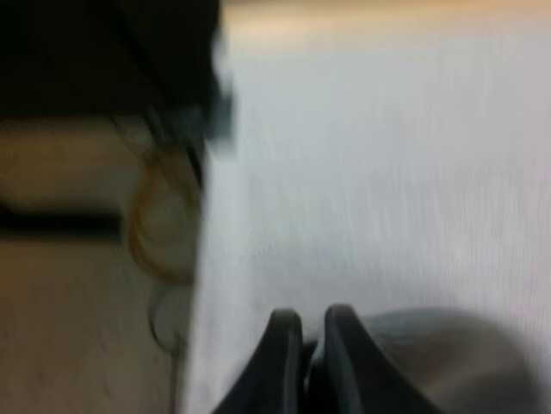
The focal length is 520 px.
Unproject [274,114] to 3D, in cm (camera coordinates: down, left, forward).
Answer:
(-7.6, 1.0, 39.3)

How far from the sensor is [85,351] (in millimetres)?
1064

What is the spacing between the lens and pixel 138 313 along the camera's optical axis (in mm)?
1060

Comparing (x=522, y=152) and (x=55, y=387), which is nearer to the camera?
(x=522, y=152)

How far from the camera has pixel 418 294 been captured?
353 mm

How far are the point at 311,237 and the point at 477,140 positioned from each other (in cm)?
13.1

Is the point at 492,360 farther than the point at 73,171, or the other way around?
the point at 73,171

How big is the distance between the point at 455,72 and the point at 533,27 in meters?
0.058

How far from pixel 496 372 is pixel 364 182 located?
0.490 ft

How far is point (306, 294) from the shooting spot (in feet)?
1.214

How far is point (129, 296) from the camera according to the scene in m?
1.072

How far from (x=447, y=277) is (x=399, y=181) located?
0.072 metres

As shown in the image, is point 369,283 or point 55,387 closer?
point 369,283

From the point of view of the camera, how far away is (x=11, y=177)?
1.194 m

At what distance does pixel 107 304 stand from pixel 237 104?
0.799 m

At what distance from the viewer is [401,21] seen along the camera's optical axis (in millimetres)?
379

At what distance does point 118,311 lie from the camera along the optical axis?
1.070m

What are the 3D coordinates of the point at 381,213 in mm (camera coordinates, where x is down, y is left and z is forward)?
(-2, -66, 366)

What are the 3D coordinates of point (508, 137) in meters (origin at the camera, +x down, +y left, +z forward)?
(-0.053, -0.148, 0.353)

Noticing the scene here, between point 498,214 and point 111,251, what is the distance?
91.1 cm

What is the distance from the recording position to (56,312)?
3.598ft
